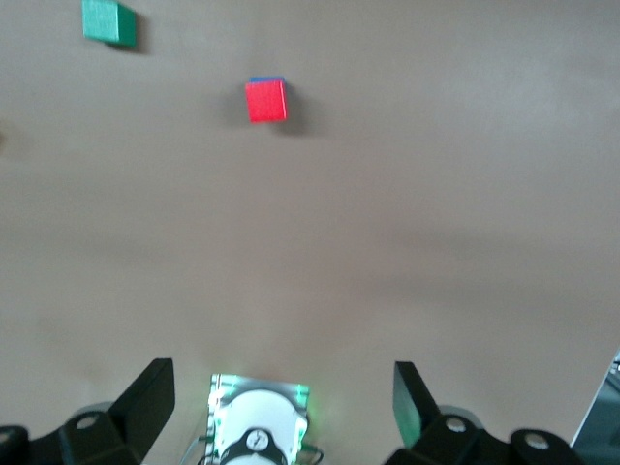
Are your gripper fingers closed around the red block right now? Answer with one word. No
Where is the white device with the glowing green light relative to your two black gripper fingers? Between the two fingers
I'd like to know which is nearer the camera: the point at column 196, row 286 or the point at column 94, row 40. the point at column 94, row 40
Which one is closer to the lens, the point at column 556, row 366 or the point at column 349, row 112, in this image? the point at column 349, row 112
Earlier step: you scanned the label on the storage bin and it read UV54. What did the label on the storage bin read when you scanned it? The storage bin label read UV54.
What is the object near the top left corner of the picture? It is a green block.
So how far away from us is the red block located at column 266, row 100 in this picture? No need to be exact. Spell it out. five hundred ten millimetres
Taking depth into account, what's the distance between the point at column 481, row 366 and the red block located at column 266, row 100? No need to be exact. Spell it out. six hundred thirty-three millimetres
